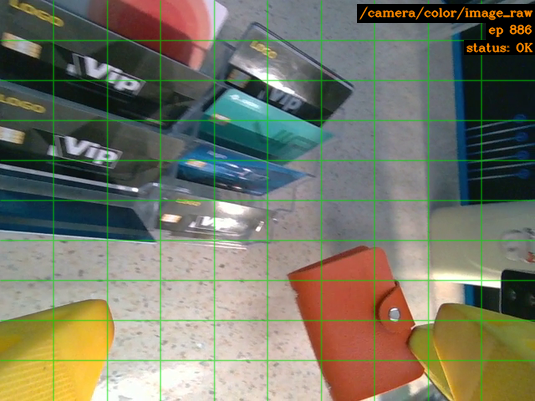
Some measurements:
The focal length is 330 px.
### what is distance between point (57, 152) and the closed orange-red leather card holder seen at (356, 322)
218 millimetres

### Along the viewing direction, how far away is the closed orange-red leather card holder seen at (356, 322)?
238 millimetres

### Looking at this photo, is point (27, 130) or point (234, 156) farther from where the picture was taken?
point (234, 156)

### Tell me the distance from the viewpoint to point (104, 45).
135 millimetres

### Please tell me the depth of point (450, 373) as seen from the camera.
86 millimetres

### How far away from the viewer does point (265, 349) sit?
291 millimetres

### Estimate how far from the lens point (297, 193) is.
334 millimetres

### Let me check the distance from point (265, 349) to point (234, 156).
187 millimetres

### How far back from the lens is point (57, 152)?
159 millimetres

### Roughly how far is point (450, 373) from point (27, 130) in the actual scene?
185 millimetres

